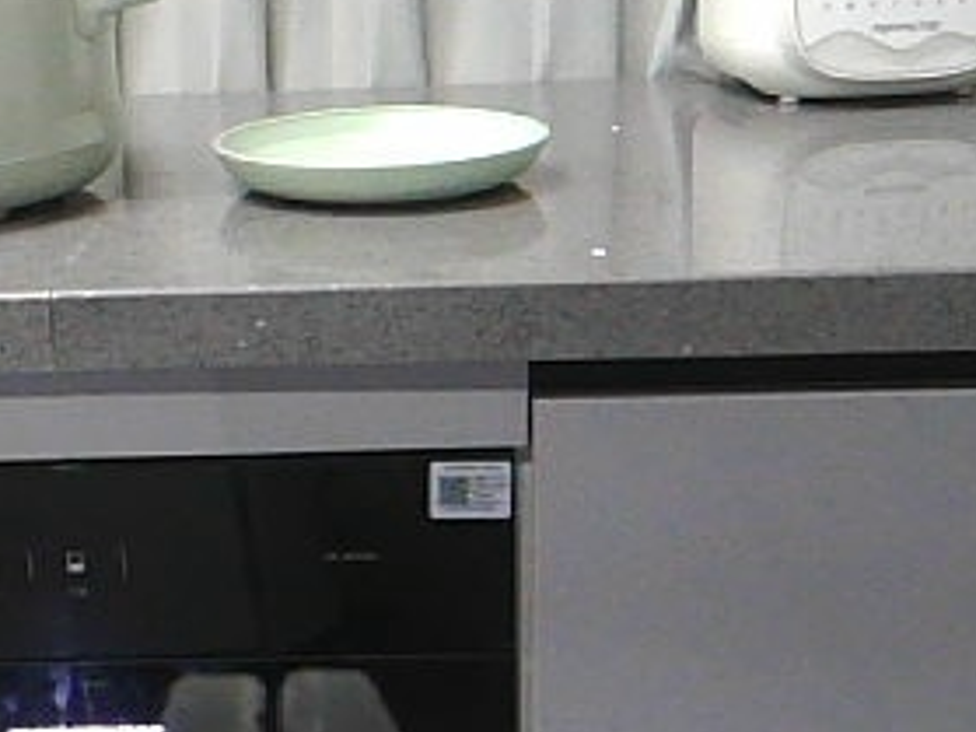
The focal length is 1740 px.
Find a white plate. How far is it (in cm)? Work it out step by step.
Pixel: (271, 159)
Opposite edges: (218, 154), (536, 154)
Size in pixels = 536 − 218 = 318 px
Physical size ≈ 19.8 cm
Distance from the camera = focal length × physical size / size in pixels = 1740 × 19.8 / 318 = 108.3 cm
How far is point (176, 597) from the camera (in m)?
0.911
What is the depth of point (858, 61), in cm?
118.6
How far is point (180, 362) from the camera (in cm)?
86.6
